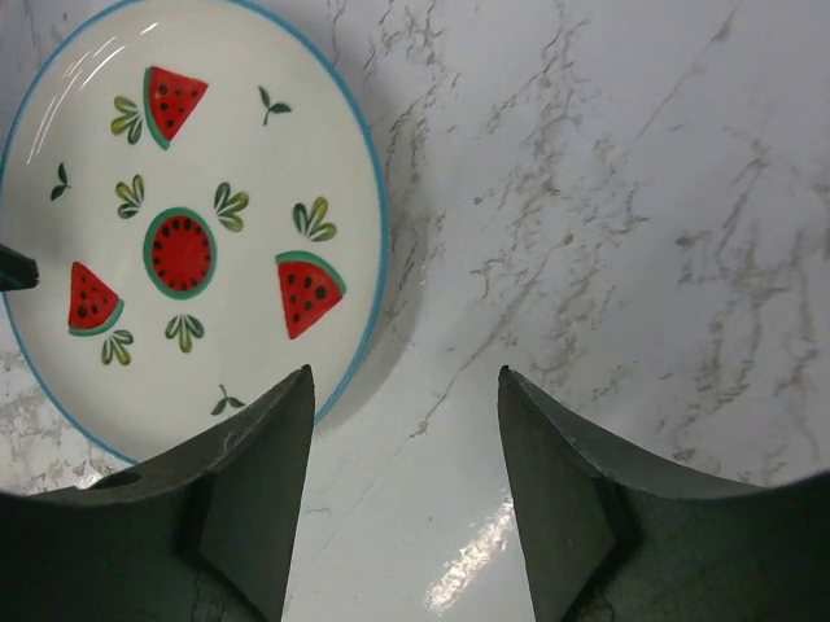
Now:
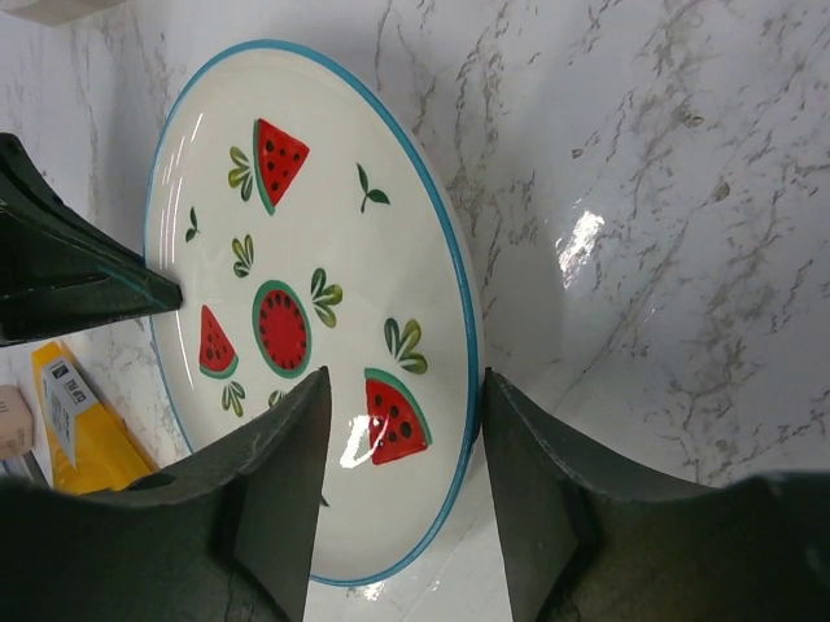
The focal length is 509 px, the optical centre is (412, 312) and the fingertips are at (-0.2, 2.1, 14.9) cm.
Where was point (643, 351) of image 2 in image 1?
[514, 342]
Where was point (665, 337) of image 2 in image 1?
[529, 332]
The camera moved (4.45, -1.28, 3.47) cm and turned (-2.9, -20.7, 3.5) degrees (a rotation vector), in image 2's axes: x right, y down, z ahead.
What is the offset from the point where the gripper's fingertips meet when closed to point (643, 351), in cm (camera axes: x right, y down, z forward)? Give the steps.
Same point in image 1: (514, 342)
Lens distortion: small
With the camera's turn undone = (514, 342) rotated by (2.9, 20.7, -3.5) degrees = (731, 305)
Shift in x = 731 - 643 = 88 px
Pixels from centre = 731 - 412 = 319 px
Depth = (focal length * move right - pixels from centre * move ahead) / shift = (509 * 4.45 - 319 * 3.47) / 88 = (2265.05 - 1106.93) / 88 = 1158.12 / 88 = 13.2 cm
Right of the camera = (x - centre x) * depth / focal length = (643 - 412) * 13.2 / 509 = 6.0 cm
Down from the camera = (y - centre y) * depth / focal length = (351 - 312) * 13.2 / 509 = 1.0 cm
Offset = (right, down, depth) - fingertips = (6.0, 1.0, 13.2) - (-0.2, 2.1, 14.9) = (6.2, -1.1, -1.7) cm
Between the fingers? no
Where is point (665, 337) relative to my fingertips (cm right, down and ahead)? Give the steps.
Same point in image 1: (529, 332)
Lens distortion: small
With the camera's turn undone = (529, 332) rotated by (2.9, 20.7, -3.5) degrees = (751, 292)
Shift in x = 751 - 665 = 86 px
Pixels from centre = 751 - 412 = 339 px
Depth = (focal length * move right - pixels from centre * move ahead) / shift = (509 * 4.45 - 339 * 3.47) / 86 = (2265.05 - 1176.33) / 86 = 1088.72 / 86 = 12.7 cm
Right of the camera = (x - centre x) * depth / focal length = (665 - 412) * 12.7 / 509 = 6.3 cm
Down from the camera = (y - centre y) * depth / focal length = (337 - 312) * 12.7 / 509 = 0.6 cm
Offset = (right, down, depth) - fingertips = (6.3, 0.6, 12.7) - (-0.2, 2.1, 14.9) = (6.5, -1.5, -2.2) cm
Between the fingers? no
